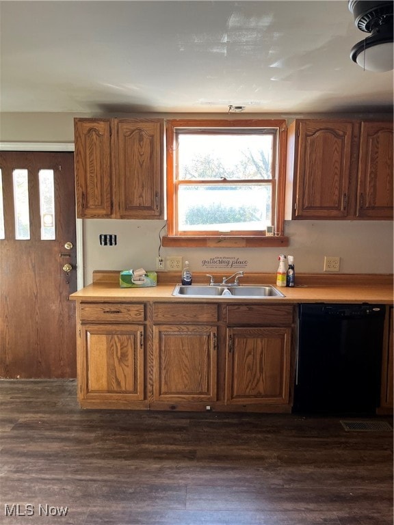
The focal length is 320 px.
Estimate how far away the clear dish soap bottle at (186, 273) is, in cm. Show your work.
Endpoints: (186, 260), (186, 285)
Actual size ≈ 21.0 cm
Size in the image = 285 − 260 = 25 px
Depth = focal length × actual size / size in the image = 320 × 21.0 / 25 = 268.8 cm
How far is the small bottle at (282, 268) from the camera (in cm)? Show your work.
Endpoints: (282, 254), (281, 287)
Actual size ≈ 27.1 cm
Size in the image = √((282 − 281)² + (287 − 254)²) = 33 px
Depth = focal length × actual size / size in the image = 320 × 27.1 / 33 = 262.8 cm
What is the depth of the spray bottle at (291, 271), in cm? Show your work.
Endpoints: (291, 255), (290, 287)
Actual size ≈ 26.7 cm
Size in the image = √((291 − 290)² + (287 − 255)²) = 32 px
Depth = focal length × actual size / size in the image = 320 × 26.7 / 32 = 267.0 cm
